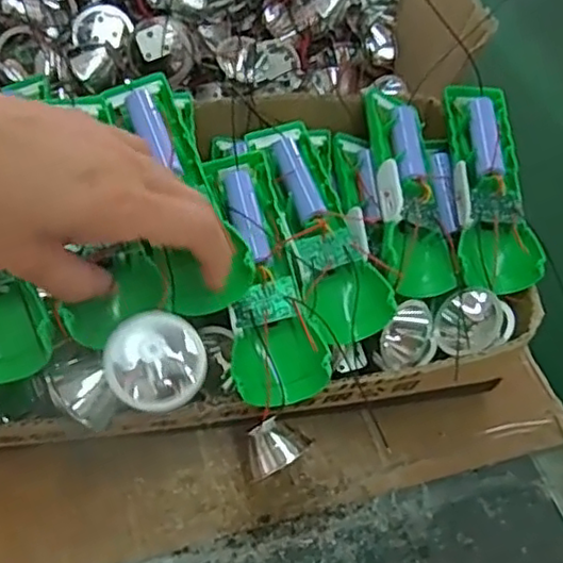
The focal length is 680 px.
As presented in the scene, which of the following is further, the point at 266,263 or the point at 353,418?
the point at 353,418

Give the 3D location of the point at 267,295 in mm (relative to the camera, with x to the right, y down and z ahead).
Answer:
(-8, 8, 371)

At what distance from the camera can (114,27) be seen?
0.48 m

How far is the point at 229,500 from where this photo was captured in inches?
15.44

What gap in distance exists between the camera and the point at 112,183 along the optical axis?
0.881ft

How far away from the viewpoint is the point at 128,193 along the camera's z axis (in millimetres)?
270

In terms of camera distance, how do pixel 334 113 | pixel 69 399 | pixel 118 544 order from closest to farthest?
pixel 69 399, pixel 118 544, pixel 334 113

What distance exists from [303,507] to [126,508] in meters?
0.10

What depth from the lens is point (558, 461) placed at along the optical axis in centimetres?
43.5

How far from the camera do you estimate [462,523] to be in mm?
407

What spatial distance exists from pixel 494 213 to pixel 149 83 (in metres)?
0.22

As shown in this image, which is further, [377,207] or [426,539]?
[377,207]

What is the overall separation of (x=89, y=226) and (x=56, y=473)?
7.17 inches

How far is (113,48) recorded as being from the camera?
476 millimetres

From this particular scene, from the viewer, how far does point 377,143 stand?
0.46 metres

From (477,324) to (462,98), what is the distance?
0.17 m

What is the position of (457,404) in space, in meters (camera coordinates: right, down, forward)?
(0.115, 0.081, 0.446)

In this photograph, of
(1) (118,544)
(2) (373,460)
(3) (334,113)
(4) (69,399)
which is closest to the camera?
(4) (69,399)

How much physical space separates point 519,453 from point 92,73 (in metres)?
0.38

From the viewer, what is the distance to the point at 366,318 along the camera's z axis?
0.40 meters

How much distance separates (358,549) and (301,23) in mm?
400

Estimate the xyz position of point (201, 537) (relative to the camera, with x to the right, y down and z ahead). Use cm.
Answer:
(-4.6, 14.7, 37.9)

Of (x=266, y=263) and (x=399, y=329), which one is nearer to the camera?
(x=266, y=263)
